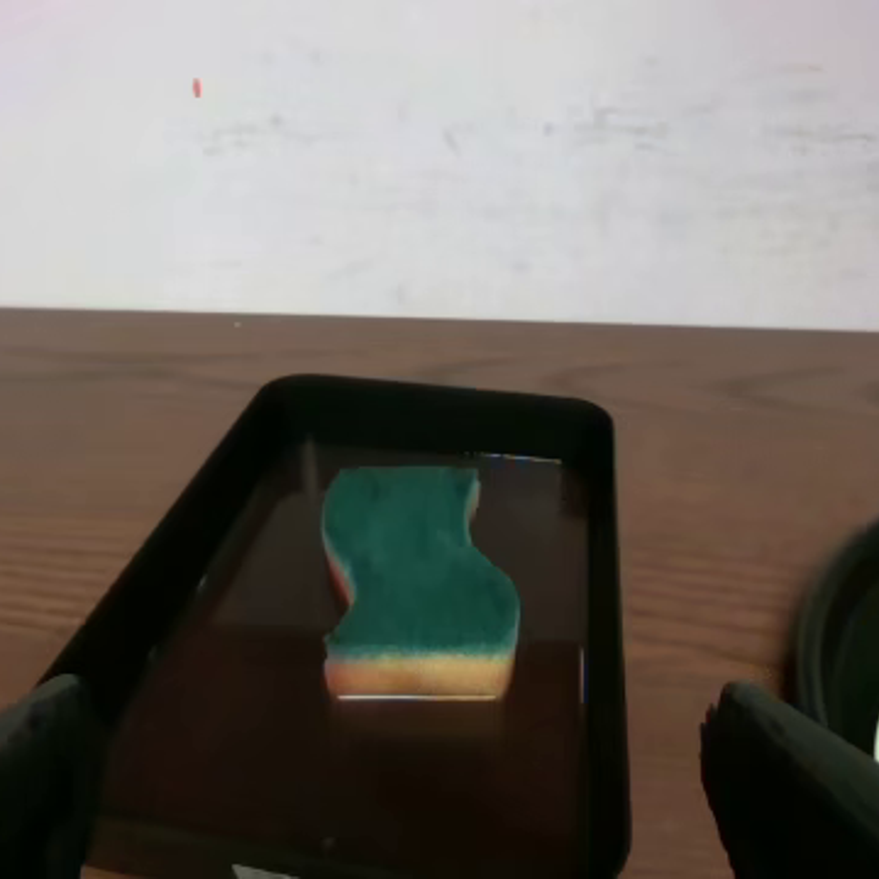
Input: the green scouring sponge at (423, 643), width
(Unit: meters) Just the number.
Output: 0.069
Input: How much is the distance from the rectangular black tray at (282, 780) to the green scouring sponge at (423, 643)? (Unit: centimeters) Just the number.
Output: 6.8
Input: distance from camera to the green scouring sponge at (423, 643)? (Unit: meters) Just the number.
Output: 0.292
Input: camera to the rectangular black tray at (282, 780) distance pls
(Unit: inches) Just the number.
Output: 10.7
